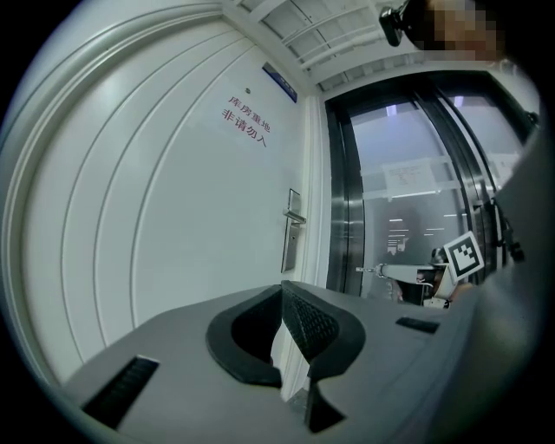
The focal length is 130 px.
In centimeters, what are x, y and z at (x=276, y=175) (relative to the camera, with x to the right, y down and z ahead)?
(-1.6, -17.4, 48.7)

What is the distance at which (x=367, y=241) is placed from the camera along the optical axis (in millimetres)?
761

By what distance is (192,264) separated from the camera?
0.258 meters

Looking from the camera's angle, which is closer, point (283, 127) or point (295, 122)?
point (283, 127)

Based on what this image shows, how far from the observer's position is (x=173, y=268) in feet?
0.735

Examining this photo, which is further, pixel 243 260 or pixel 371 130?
pixel 371 130

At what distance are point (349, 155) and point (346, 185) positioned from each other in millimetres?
289

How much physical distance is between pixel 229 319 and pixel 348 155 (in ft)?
4.041

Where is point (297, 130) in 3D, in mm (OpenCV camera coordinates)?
(97, -503, 641)

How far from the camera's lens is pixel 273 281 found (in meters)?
0.443

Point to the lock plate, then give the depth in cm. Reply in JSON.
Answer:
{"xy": [292, 231], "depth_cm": 52.9}

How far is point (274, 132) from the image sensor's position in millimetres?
495

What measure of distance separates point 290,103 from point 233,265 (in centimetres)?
88.6

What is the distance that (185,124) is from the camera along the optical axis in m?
0.241

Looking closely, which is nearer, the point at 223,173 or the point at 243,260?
the point at 223,173

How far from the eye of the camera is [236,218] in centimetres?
35.3

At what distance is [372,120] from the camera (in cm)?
86.9

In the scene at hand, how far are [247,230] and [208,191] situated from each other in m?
0.154
